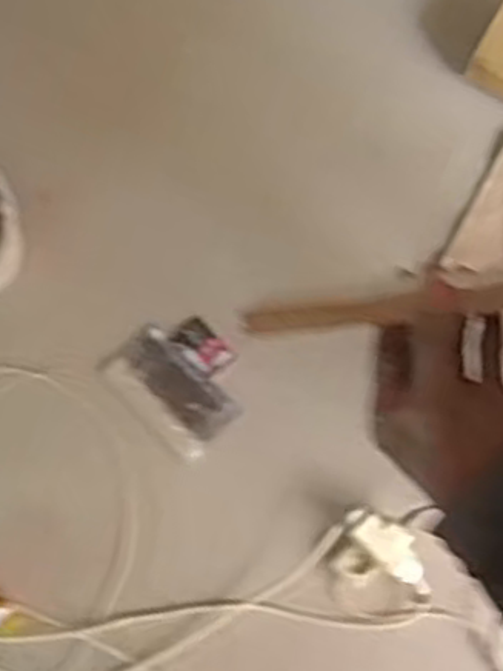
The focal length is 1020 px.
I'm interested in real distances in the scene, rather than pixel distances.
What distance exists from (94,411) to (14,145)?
42.6cm

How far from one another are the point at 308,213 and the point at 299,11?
306 millimetres

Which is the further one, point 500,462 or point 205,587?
point 205,587

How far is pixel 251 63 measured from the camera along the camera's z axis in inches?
61.94

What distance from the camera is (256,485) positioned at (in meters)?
1.52

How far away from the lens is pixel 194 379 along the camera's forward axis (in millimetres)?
1537

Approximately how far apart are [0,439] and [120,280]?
0.30 metres

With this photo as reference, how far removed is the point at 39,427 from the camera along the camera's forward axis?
5.172 ft

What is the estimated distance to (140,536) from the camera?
4.981ft

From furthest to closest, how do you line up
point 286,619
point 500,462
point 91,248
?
point 91,248 > point 286,619 > point 500,462

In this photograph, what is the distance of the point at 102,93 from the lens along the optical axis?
5.236ft

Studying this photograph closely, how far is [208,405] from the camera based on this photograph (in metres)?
1.53

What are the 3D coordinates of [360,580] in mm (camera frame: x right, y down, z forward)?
(157, 352, 1435)

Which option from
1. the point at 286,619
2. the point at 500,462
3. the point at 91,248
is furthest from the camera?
the point at 91,248

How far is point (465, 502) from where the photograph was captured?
49.6cm

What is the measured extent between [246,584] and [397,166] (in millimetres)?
677

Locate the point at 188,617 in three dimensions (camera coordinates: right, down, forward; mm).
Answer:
(-91, 411, 1472)

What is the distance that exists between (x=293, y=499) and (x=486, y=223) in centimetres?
50.9

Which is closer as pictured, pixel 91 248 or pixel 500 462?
pixel 500 462

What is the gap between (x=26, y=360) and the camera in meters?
1.59

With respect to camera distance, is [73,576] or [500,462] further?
[73,576]

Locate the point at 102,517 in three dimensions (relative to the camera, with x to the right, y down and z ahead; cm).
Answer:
(-22.2, 27.4, 153.3)

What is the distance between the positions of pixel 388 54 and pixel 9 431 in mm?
818
